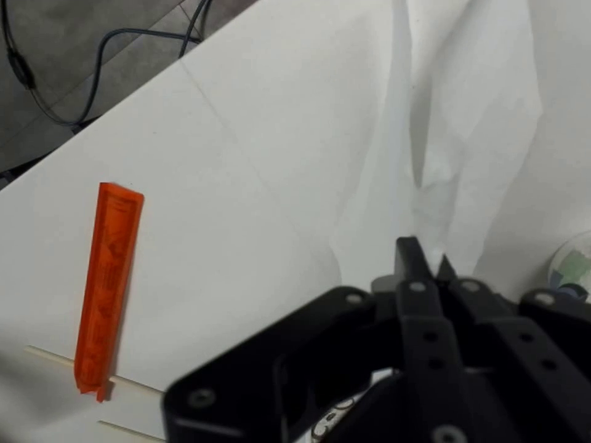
Query: What is the distance between the camera and the spot at pixel 79,309?
Result: Somewhere near 37.9 centimetres.
Query: Please compare the spot at pixel 271,210 and the orange strip at 110,289 and say which is nearer to the camera.
Result: The spot at pixel 271,210 is the nearer one.
Query: Can you tell if the spot at pixel 285,69 is more than 20 centimetres away from the camera? Yes or no?
Result: Yes.
Query: Which has the larger depth value, the spot at pixel 116,322 or the spot at pixel 569,25?
Result: The spot at pixel 116,322 sits farther back.
